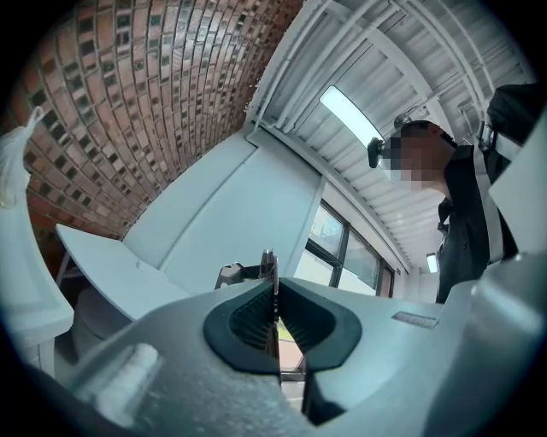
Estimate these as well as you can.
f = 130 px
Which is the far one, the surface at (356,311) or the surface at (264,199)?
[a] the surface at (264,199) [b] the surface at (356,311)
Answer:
a
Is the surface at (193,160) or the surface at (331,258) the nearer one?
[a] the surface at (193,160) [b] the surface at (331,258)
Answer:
a
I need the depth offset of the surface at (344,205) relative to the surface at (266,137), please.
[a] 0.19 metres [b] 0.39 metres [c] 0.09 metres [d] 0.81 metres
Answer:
b
